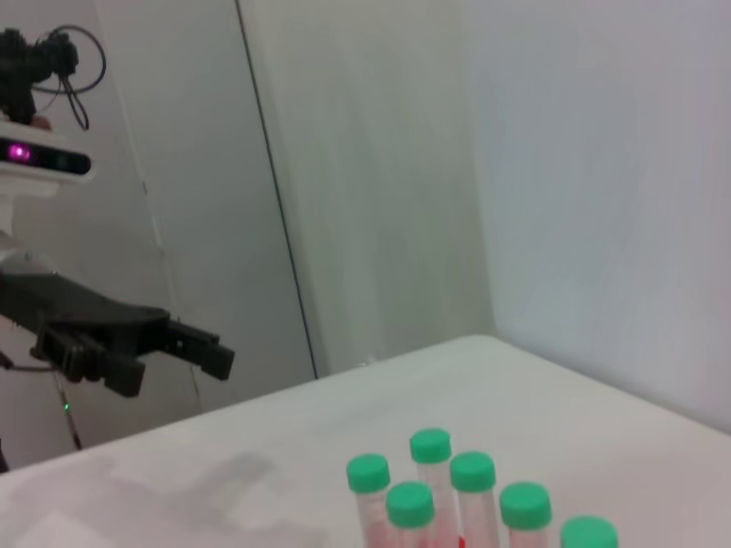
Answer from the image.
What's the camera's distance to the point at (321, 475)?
60.1 cm
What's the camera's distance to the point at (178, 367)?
210.8 cm
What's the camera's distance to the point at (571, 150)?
65.4 cm
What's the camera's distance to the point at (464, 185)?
115.0 cm
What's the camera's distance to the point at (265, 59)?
187.2 cm
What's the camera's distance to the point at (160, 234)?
201.3 cm
